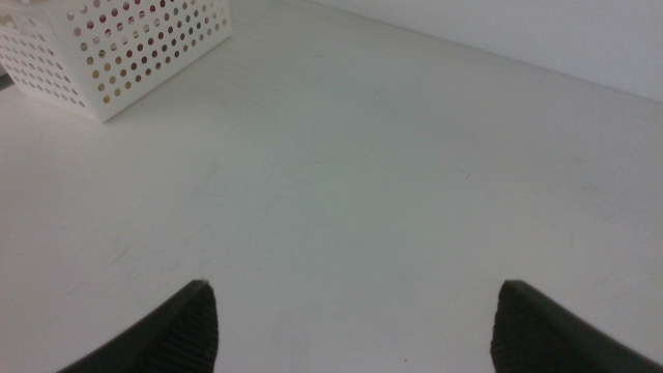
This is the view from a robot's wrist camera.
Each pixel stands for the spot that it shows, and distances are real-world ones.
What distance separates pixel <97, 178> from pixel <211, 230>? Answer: Approximately 15.1 cm.
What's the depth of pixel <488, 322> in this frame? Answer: The camera is 33.7 cm from pixel <488, 322>.
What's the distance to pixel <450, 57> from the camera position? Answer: 59.5 cm from the camera.
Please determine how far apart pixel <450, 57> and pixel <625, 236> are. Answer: About 30.9 cm, straight-line.
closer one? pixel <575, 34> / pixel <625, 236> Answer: Pixel <625, 236> is the nearer one.
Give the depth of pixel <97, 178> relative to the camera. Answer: Around 47.9 cm.
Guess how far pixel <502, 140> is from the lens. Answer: Around 47.6 cm.
